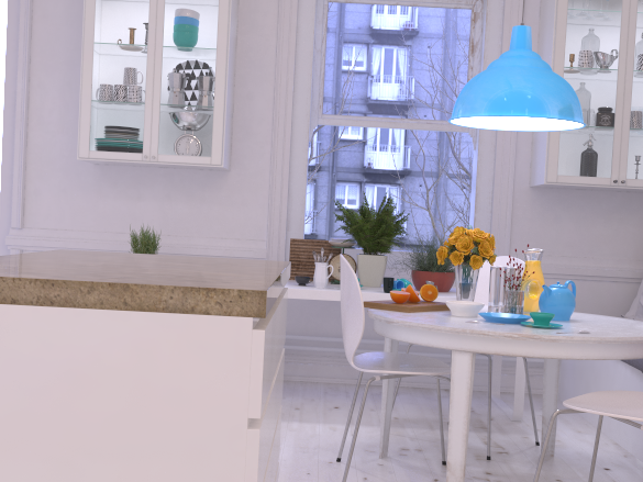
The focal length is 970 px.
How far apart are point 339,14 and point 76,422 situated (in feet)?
15.5

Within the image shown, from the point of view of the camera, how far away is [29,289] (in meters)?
1.59

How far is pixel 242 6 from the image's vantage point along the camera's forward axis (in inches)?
230

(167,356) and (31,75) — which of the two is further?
(31,75)

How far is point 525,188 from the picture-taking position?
5849 millimetres

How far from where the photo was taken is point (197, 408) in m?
1.60

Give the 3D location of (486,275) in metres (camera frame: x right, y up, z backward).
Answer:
(0.78, -0.16, -4.64)

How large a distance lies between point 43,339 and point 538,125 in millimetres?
3150

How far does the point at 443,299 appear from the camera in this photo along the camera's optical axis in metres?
4.85

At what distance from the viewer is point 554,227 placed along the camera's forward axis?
586 centimetres

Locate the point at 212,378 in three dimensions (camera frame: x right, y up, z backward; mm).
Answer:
(-178, -226, -1594)

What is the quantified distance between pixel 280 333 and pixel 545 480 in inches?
75.9

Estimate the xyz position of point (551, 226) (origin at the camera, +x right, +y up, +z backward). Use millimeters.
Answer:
(1378, 85, -5855)

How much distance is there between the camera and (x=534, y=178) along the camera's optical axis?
5.72m

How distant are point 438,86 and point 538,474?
3.49 metres

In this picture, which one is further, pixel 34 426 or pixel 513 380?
pixel 513 380

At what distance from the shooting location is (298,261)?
5.56m

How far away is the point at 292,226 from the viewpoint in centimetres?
589

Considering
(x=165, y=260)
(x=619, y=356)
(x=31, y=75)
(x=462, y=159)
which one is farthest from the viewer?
(x=462, y=159)

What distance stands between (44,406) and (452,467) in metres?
1.98

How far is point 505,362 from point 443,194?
3520 millimetres

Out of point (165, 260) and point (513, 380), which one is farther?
point (513, 380)

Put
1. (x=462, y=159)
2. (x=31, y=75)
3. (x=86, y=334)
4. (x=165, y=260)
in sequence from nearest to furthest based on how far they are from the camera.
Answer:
(x=86, y=334), (x=165, y=260), (x=31, y=75), (x=462, y=159)
